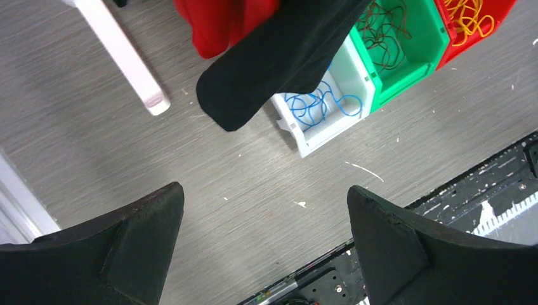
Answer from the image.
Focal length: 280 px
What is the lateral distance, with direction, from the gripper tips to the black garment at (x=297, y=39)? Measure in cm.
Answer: right 2.1 cm
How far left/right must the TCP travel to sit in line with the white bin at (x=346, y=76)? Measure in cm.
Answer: right 10.9 cm
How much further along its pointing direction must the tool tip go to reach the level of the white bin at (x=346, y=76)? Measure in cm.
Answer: roughly 23.9 cm
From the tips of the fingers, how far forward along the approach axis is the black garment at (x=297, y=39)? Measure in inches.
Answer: roughly 3.3 in
